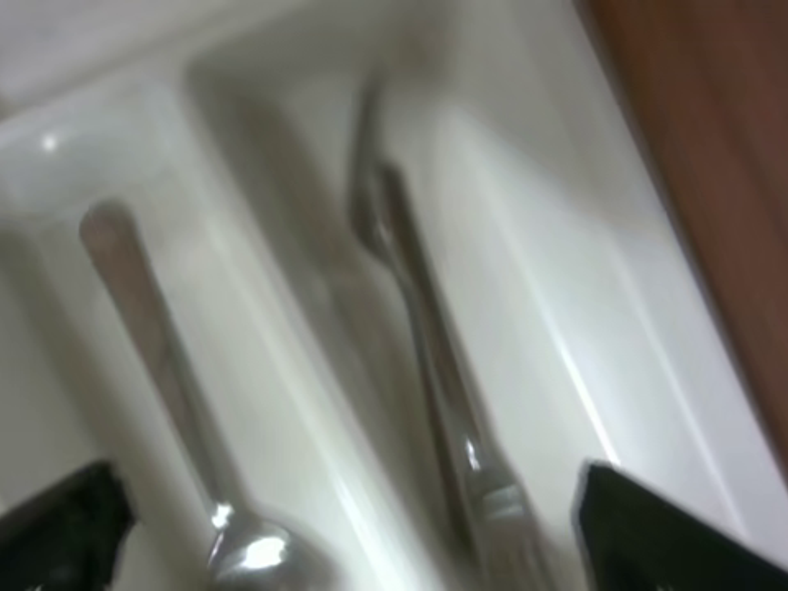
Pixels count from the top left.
Q1. relative position of the small metal spoon at [261, 558] wrt fingertips in gripper coords
Answer in millimetres. Use a full sentence.
A1. The move that takes the tool tip to the small metal spoon at [261, 558], in its own frame, is 33 mm to the left, 107 mm down and 72 mm forward.

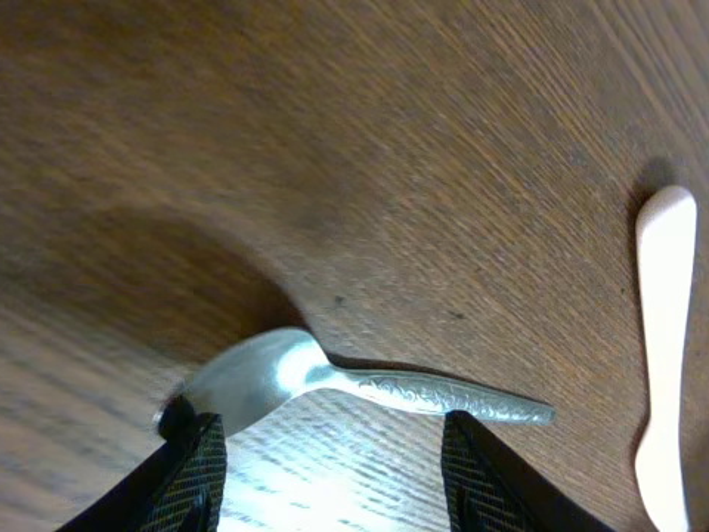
Q2. relative position of the white plastic utensil at [668, 213] wrt fingertips in gripper coords
Answer in millimetres. Use a full sentence.
A2. The move that takes the tool tip to the white plastic utensil at [668, 213], in its own frame, is 100 mm to the right, 24 mm up and 65 mm forward.

